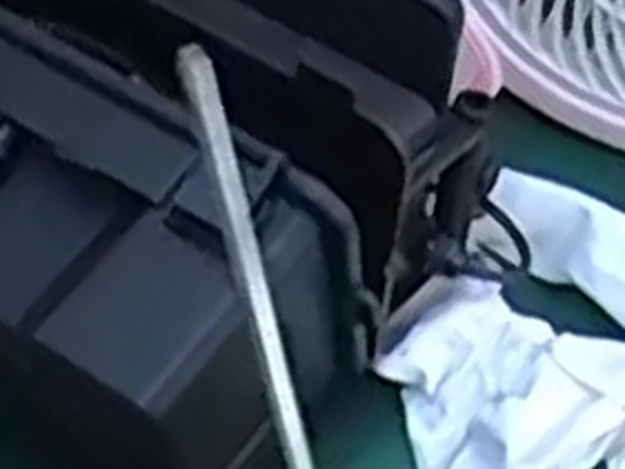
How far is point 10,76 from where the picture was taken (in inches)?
17.60

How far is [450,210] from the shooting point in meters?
0.50

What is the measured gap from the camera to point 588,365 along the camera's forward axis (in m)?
0.49

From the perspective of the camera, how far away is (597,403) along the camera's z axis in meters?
0.48

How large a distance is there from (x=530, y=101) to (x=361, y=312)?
0.533 ft

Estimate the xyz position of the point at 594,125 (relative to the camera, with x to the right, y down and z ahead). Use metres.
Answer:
(0.106, -0.041, 0.569)

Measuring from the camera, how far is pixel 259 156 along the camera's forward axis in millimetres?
412

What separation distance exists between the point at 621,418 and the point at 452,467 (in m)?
0.06

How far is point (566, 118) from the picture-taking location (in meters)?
0.57

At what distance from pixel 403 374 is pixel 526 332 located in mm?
43

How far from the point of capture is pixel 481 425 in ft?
1.59

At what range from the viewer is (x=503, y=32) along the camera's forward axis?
55.4 cm

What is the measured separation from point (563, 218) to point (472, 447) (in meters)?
0.09

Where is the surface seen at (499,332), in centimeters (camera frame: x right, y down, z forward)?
(6.1, 3.2, 49.8)

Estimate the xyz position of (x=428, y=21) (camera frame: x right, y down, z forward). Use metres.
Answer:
(0.035, -0.064, 0.459)

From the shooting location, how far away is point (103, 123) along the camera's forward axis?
43.4 centimetres

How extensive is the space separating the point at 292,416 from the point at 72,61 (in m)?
0.17

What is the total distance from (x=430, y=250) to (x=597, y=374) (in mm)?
67
